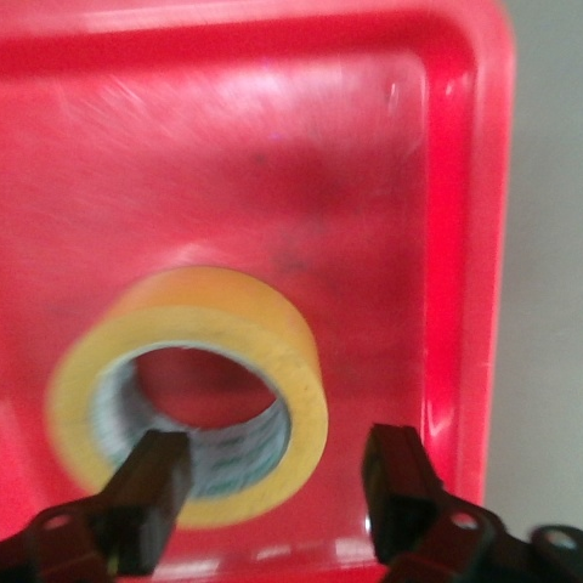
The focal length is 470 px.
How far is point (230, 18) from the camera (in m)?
0.17
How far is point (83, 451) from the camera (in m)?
0.20
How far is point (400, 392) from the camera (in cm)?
24.9
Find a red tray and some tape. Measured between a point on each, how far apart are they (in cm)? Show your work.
Red tray: pixel (309, 146), depth ≈ 20.2 cm
Tape: pixel (252, 464), depth ≈ 21.8 cm
Gap across the image ≈ 14.6 cm
Depth gap = 21.8 - 20.2 = 1.6 cm
Distance = √(gap across the image² + depth gap²) = √(14.6² + 1.6²) = 14.7 cm
